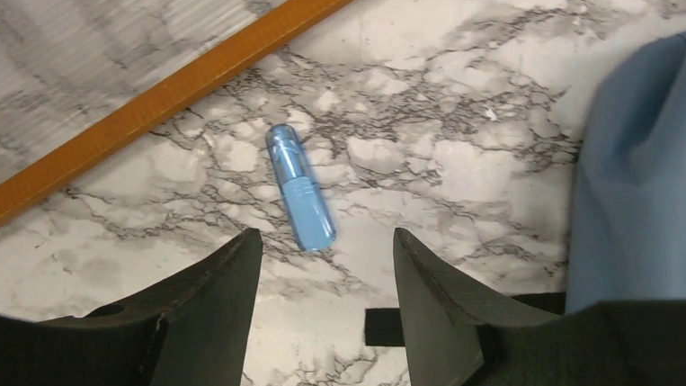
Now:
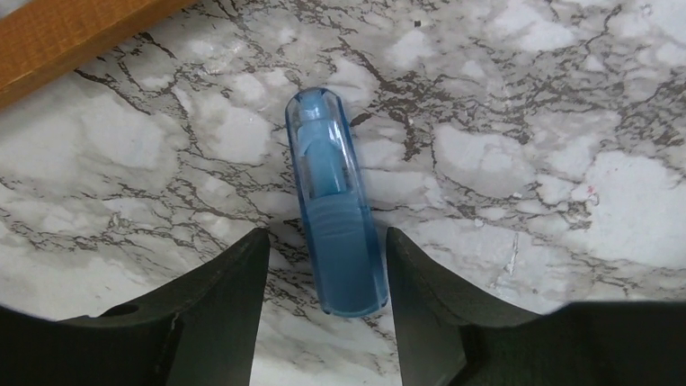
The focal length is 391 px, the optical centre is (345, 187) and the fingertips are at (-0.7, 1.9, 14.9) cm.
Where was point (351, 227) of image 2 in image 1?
[309, 197]
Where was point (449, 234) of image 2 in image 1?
[365, 198]
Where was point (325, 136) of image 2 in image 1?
[287, 147]
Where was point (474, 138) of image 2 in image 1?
[368, 142]
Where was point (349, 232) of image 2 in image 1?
[307, 200]
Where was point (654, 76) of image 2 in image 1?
[453, 100]
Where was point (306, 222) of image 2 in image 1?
[283, 198]
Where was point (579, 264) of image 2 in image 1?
[441, 206]
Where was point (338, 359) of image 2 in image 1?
[311, 288]
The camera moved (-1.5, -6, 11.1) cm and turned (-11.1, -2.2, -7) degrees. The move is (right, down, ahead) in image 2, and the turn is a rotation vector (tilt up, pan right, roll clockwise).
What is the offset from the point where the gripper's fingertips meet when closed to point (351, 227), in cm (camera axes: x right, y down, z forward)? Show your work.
In image 1: (309, 197)
Lens distortion: small
Corrected for the turn = (309, 197) rotated by (11.1, 2.2, 7) degrees = (327, 117)
Shift in y = 117 - 227 = -110 px
Pixels from centre = 117 - 187 = -70 px
Depth = (focal length * move down - pixels from centre * move ahead) / shift = (391 * (-6) - (-70) * 11.1) / (-110) = (-2346 - (-777)) / (-110) = -1569 / (-110) = 14.3 cm
Right of the camera = (x - centre x) * depth / focal length = (351 - 345) * 14.3 / 391 = 0.2 cm
Down from the camera = (y - centre y) * depth / focal length = (227 - 187) * 14.3 / 391 = 1.5 cm
From the fingertips = (right, down, depth) - fingertips = (0.2, 1.5, 14.3) - (-0.7, 1.9, 14.9) = (0.9, -0.4, -0.6) cm
Would the fingertips close on that exact spot? yes
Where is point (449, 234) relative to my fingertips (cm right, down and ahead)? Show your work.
In image 1: (365, 198)
Lens distortion: small
Corrected for the turn = (365, 198) rotated by (11.1, 2.2, 7) degrees = (384, 125)
Shift in y = 125 - 234 = -109 px
Pixels from centre = 125 - 187 = -62 px
Depth = (focal length * move down - pixels from centre * move ahead) / shift = (391 * (-6) - (-62) * 11.1) / (-109) = (-2346 - (-688.2)) / (-109) = -1657.8 / (-109) = 15.2 cm
Right of the camera = (x - centre x) * depth / focal length = (449 - 345) * 15.2 / 391 = 4.0 cm
Down from the camera = (y - centre y) * depth / focal length = (234 - 187) * 15.2 / 391 = 1.8 cm
From the fingertips = (right, down, depth) - fingertips = (4.0, 1.8, 15.2) - (-0.7, 1.9, 14.9) = (4.7, -0.1, 0.3) cm
Would the fingertips close on that exact spot? maybe
